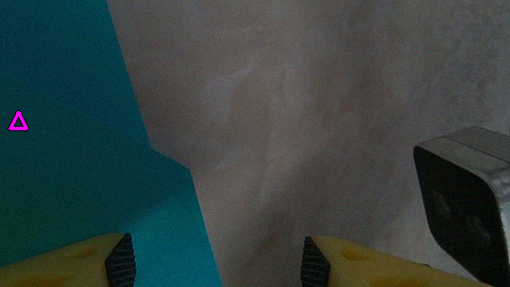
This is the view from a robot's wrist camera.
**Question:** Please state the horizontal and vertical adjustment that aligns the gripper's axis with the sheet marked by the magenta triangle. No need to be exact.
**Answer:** 0.04m left / 0.04m up

